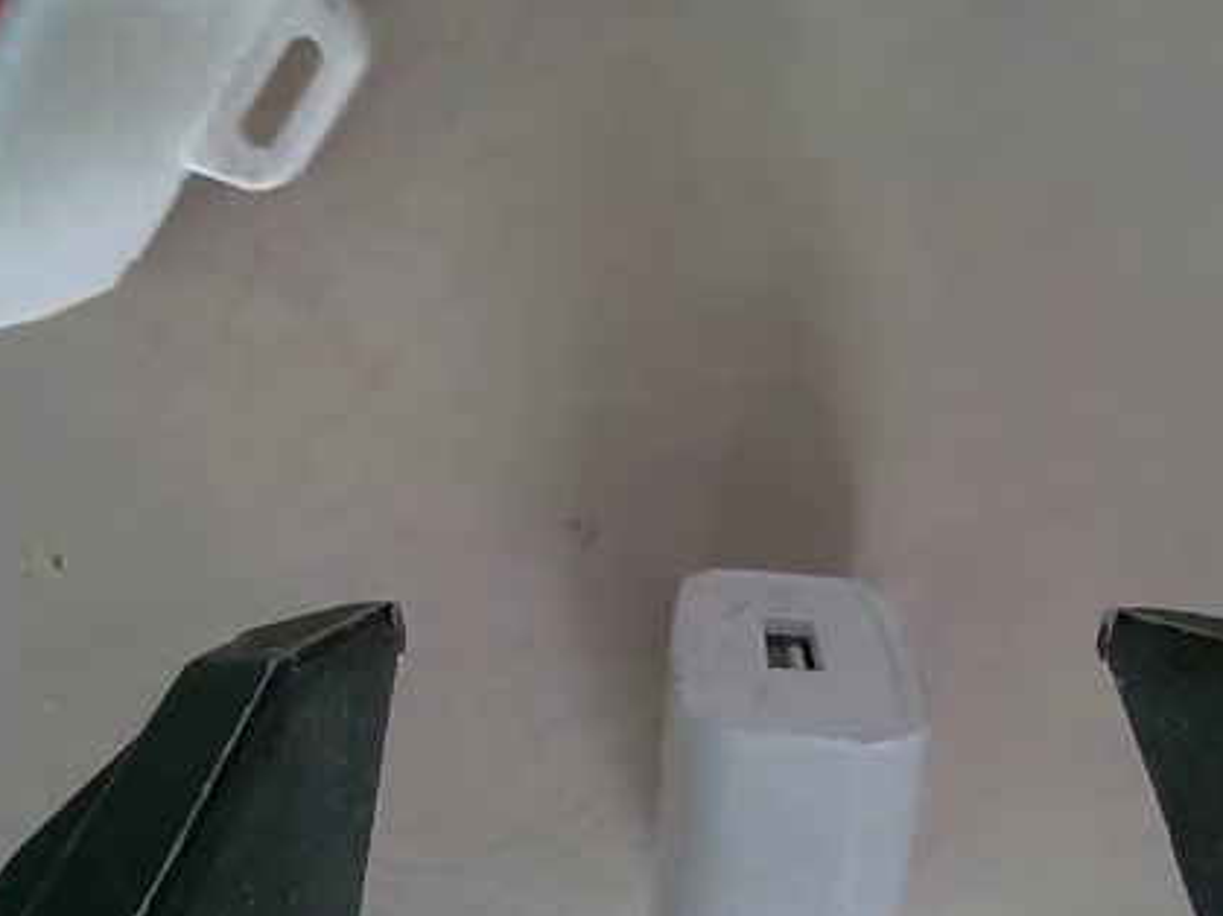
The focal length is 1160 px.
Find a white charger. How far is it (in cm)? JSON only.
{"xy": [783, 850], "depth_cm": 11.0}
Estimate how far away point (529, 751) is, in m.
0.157
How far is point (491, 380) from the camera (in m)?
0.141
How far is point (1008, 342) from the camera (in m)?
0.137
